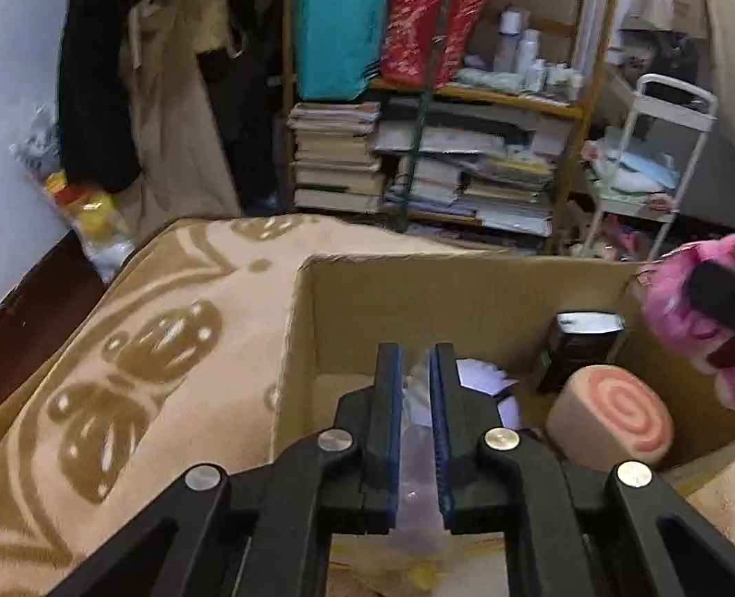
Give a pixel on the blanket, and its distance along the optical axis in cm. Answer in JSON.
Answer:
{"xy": [143, 385], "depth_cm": 30.1}

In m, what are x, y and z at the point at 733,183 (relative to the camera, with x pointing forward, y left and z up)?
(1.013, -1.227, 0.352)

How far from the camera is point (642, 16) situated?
0.731m

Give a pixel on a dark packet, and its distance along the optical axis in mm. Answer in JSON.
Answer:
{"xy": [580, 343], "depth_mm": 256}

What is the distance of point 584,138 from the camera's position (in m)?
0.891

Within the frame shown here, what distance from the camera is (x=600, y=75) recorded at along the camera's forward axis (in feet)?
2.349

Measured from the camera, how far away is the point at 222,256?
0.423 m

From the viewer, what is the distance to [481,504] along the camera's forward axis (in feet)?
0.223

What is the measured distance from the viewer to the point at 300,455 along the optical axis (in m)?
0.077

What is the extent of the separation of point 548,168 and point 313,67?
600 mm

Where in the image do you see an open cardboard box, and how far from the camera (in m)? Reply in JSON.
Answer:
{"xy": [420, 301], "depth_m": 0.258}

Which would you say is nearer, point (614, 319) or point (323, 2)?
point (614, 319)

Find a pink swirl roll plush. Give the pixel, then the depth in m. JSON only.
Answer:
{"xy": [611, 416], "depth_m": 0.216}

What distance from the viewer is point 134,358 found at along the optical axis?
318 mm

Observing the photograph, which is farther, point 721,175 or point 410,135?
point 721,175

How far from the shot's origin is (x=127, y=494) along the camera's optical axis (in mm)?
229

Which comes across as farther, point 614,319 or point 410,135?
point 410,135

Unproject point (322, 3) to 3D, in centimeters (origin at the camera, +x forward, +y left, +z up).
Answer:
(67.1, 10.0, 55.3)

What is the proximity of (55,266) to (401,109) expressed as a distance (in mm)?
1008

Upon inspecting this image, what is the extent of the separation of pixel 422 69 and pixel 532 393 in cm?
73.2

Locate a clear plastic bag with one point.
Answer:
(418, 461)

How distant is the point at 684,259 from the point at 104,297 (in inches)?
19.39
